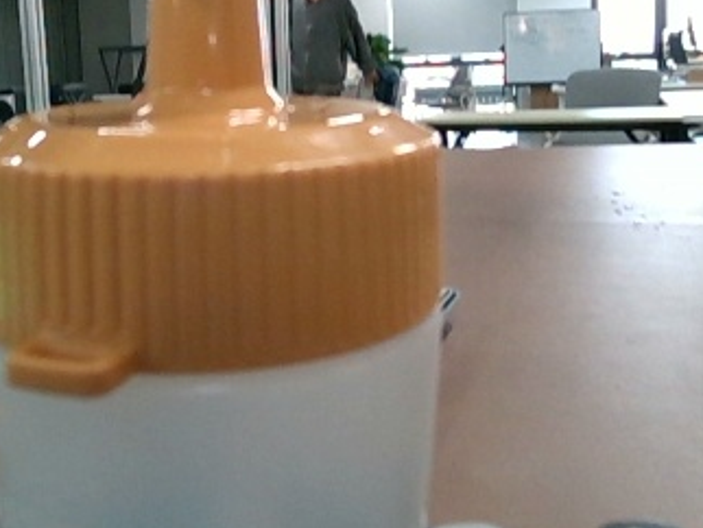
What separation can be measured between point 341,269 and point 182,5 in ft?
0.11

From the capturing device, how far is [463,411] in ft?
1.38

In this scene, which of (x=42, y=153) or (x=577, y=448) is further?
(x=577, y=448)

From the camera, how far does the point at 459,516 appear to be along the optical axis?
0.33 meters

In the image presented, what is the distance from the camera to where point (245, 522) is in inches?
3.12

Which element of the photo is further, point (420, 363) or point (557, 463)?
point (557, 463)

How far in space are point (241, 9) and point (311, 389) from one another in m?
0.04

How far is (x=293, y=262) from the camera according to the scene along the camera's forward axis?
0.07 metres

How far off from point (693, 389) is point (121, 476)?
0.41 meters

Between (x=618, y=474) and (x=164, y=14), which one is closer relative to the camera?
(x=164, y=14)

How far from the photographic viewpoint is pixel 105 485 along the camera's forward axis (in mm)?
78

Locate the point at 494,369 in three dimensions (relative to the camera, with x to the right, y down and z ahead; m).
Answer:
(0.077, 0.057, 0.473)

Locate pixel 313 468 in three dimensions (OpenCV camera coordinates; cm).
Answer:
(-0.4, 1.9, 8.0)

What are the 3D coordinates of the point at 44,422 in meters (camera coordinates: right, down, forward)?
(-0.028, 0.014, 0.078)

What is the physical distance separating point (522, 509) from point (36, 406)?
11.13 inches

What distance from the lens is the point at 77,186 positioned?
7.1 centimetres

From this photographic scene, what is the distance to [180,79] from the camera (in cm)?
8.4

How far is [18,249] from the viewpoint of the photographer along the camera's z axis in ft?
0.25

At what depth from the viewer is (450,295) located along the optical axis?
0.60 metres
